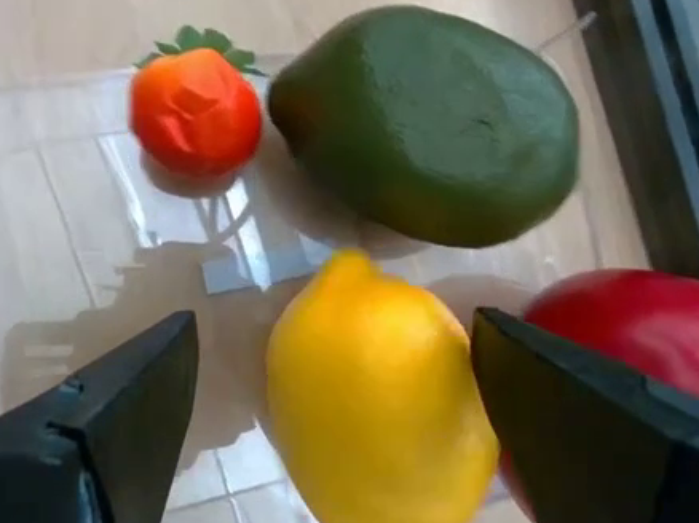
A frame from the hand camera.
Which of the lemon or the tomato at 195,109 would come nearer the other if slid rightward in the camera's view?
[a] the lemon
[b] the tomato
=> [b]
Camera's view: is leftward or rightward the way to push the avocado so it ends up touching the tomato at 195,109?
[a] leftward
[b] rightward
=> [a]
